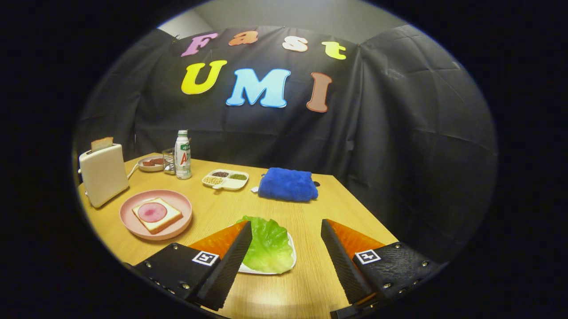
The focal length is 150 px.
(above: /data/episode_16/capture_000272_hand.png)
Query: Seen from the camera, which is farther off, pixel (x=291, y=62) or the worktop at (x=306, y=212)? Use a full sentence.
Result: Given pixel (x=291, y=62) and the worktop at (x=306, y=212), the farther one from the lens is pixel (x=291, y=62).
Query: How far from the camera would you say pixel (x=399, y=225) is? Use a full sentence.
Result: The z-distance from the camera to pixel (x=399, y=225) is 48.1 cm.
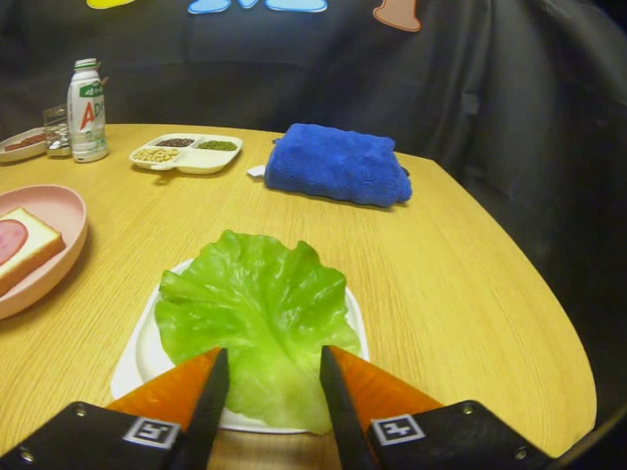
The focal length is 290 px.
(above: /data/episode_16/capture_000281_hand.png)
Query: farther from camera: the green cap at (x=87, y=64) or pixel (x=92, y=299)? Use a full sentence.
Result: Of the pair the green cap at (x=87, y=64) and pixel (x=92, y=299), the one farther out is the green cap at (x=87, y=64).
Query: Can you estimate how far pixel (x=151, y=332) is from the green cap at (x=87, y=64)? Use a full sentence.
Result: The segment joining the green cap at (x=87, y=64) and pixel (x=151, y=332) has a length of 47.2 cm.
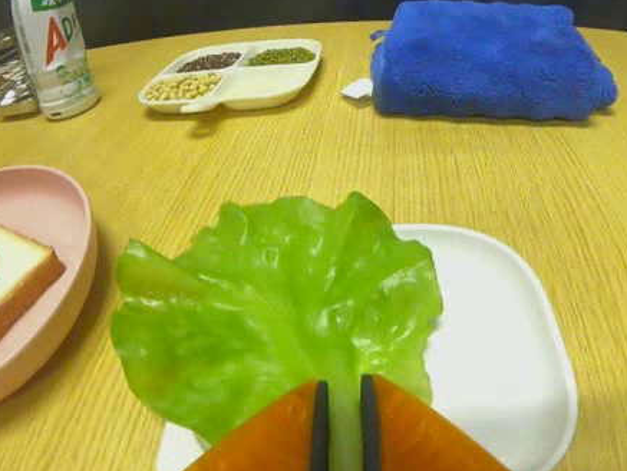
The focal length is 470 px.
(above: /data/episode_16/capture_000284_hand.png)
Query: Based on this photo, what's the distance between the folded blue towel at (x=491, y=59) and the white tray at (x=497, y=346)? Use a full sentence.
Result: Measured in 3D, the distance from the folded blue towel at (x=491, y=59) to the white tray at (x=497, y=346) is 25.4 cm.
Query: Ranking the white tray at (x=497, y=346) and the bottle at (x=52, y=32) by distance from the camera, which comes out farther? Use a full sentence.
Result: Checking the white tray at (x=497, y=346) against the bottle at (x=52, y=32), the farther from the camera turns out to be the bottle.
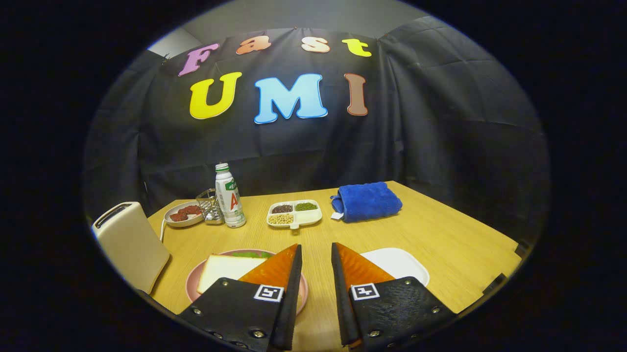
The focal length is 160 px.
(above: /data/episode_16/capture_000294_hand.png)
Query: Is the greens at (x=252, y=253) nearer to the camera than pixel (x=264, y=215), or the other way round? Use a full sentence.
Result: Of pixel (x=264, y=215) and the greens at (x=252, y=253), the shallower in depth is the greens at (x=252, y=253).
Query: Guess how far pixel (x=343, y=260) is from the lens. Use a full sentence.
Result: In this image, the depth of pixel (x=343, y=260) is roughly 11.0 cm.
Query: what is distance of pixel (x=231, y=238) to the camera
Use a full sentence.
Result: The range from the camera to pixel (x=231, y=238) is 36.1 cm.
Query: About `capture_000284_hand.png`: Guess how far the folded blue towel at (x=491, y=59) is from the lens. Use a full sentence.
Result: The folded blue towel at (x=491, y=59) is at a depth of 31.3 cm.
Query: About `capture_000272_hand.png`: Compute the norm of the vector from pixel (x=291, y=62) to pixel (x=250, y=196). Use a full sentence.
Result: The distance separating pixel (x=291, y=62) and pixel (x=250, y=196) is roughly 92.7 cm.
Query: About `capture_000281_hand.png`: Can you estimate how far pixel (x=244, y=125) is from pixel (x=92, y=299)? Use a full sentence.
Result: The Euclidean distance from pixel (x=92, y=299) to pixel (x=244, y=125) measures 66.5 cm.
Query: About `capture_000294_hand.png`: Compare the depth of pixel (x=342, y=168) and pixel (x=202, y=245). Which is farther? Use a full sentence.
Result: Of pixel (x=342, y=168) and pixel (x=202, y=245), the more distant from the viewpoint is pixel (x=342, y=168).
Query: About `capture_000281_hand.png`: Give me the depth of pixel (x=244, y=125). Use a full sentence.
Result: From the lens, pixel (x=244, y=125) is about 71.0 cm away.
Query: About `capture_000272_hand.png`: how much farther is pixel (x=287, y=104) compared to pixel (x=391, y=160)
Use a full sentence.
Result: Measured from the camera, pixel (x=287, y=104) sits behind pixel (x=391, y=160) by 19.3 cm.
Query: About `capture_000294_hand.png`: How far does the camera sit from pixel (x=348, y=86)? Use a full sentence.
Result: The estimated depth of pixel (x=348, y=86) from the camera is 72.5 cm.
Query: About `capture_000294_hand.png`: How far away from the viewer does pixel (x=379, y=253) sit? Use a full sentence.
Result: In camera coordinates, pixel (x=379, y=253) has a depth of 28.3 cm.
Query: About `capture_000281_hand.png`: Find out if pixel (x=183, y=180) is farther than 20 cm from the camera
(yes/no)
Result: Yes
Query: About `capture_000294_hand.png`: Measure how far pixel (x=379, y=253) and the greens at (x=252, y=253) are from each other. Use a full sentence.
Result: The vector from pixel (x=379, y=253) to the greens at (x=252, y=253) has a length of 26.5 cm.
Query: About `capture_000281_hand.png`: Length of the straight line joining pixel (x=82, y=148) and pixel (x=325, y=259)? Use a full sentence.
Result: Going straight from pixel (x=82, y=148) to pixel (x=325, y=259) covers 44.4 cm.
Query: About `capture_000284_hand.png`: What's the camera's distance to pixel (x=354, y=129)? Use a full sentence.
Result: From where the picture was taken, pixel (x=354, y=129) is about 34.7 cm away.
